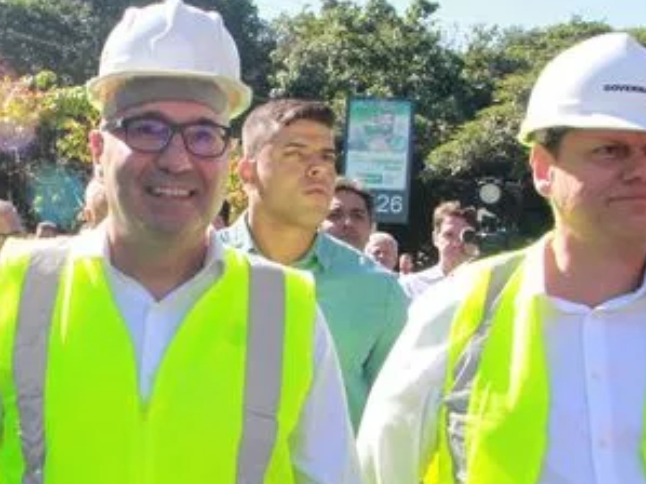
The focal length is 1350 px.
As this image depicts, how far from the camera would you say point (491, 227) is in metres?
36.5

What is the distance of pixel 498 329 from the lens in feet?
9.20

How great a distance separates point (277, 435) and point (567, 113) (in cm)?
89

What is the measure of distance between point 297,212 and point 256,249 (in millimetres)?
206

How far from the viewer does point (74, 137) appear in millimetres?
29326

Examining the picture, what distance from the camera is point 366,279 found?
424 centimetres

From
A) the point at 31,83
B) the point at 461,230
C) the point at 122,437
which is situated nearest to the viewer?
the point at 122,437

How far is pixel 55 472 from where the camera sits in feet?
8.10

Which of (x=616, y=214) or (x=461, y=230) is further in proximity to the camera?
(x=461, y=230)

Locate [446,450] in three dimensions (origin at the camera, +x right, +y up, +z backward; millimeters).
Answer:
(254, -435, -2856)

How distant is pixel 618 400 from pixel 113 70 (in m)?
1.18

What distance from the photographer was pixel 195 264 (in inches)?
109

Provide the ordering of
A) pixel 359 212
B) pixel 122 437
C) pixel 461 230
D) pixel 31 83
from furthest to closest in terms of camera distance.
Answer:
pixel 31 83, pixel 461 230, pixel 359 212, pixel 122 437

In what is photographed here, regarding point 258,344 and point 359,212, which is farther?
point 359,212

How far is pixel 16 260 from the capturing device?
2670mm

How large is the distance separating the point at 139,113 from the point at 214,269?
346 mm

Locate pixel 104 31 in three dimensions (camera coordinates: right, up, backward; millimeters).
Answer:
(-7926, 7660, -49034)

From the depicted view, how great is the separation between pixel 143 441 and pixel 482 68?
4084 centimetres

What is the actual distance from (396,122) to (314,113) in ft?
69.3

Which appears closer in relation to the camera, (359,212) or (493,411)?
(493,411)

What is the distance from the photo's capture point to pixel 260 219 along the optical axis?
14.1 ft

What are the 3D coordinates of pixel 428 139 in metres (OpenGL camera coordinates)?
(2.99, 2.93, -39.80)

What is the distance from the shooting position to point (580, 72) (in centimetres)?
284
